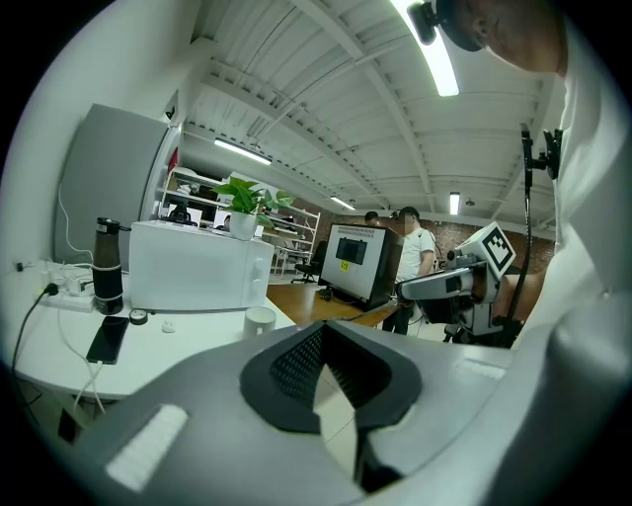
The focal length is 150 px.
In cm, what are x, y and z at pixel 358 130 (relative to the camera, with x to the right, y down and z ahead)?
(64.3, -196.5, 198.5)

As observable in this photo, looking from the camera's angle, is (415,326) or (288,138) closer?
(415,326)

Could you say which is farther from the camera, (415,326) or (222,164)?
(222,164)

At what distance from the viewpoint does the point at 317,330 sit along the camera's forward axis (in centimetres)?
9.8

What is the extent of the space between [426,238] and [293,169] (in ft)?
12.574

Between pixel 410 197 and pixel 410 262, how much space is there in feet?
11.238

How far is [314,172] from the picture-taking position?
374.8cm

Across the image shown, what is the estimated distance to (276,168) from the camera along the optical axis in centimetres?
359.1

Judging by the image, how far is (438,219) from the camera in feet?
12.025

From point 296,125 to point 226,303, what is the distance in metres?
2.815

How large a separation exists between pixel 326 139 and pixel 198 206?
11.431 ft

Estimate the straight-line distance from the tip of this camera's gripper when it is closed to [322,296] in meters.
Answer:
0.818

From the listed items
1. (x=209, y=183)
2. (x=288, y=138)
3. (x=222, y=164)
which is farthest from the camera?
(x=222, y=164)

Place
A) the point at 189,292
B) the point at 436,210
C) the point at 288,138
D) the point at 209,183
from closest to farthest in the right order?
the point at 189,292
the point at 288,138
the point at 209,183
the point at 436,210

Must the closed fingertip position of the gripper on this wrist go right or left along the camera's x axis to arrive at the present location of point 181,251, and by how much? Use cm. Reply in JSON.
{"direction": "left", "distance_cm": 39.7}

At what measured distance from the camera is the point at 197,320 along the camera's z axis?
0.355 m

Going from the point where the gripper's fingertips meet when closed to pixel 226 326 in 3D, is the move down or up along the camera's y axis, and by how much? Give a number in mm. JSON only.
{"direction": "down", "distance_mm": 173}

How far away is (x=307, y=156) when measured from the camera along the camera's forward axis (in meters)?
3.074

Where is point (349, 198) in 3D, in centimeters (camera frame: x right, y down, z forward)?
(98.3, -177.9, 469.9)

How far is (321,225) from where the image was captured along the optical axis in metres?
4.937

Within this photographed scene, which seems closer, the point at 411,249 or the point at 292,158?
the point at 411,249

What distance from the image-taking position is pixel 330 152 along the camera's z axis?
2.645 meters

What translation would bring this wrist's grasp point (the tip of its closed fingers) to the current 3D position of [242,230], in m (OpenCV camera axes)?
(-0.251, -0.121, 0.331)

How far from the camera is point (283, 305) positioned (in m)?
0.672

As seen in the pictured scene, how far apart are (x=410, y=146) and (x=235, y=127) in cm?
320.3

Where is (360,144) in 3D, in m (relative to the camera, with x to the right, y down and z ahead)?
(0.758, -1.954, 2.320)

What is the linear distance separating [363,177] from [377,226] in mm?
3302
